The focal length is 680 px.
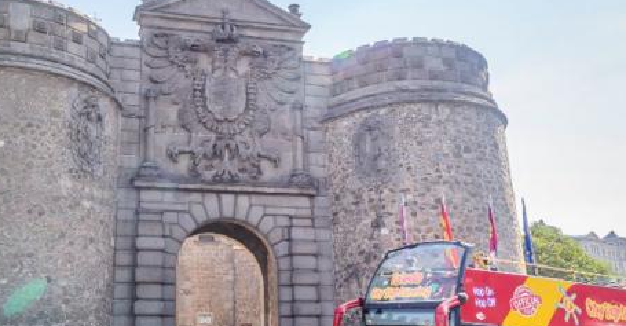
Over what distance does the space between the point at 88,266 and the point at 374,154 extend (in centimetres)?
842

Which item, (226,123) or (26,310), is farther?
(226,123)

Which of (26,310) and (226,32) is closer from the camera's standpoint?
(26,310)

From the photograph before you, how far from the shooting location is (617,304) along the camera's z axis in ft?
41.0

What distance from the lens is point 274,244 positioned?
1897cm

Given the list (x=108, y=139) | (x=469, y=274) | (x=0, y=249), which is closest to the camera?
(x=469, y=274)

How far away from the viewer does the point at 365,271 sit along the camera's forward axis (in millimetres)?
18934

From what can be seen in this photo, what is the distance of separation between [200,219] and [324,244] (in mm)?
3654

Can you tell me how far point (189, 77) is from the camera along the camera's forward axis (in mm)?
19058

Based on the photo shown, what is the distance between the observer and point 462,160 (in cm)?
1929

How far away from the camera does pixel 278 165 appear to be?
19.4 m

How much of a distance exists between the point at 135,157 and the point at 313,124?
5347 millimetres

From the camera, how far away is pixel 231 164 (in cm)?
1885

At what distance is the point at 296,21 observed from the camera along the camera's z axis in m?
20.5

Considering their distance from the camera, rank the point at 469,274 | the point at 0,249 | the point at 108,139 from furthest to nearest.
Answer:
the point at 108,139 > the point at 0,249 > the point at 469,274

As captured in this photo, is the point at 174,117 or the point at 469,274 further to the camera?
the point at 174,117

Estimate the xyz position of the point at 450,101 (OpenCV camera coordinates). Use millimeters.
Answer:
(3921, -1776, 19539)

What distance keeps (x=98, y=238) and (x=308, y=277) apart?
5.86 meters

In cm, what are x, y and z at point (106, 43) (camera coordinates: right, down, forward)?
(-565, -328, 1816)

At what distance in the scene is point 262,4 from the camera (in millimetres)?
20279

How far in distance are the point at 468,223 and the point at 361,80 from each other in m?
5.23

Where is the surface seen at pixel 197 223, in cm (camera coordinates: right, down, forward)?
(-315, 164, 1825)

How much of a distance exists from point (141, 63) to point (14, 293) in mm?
7331
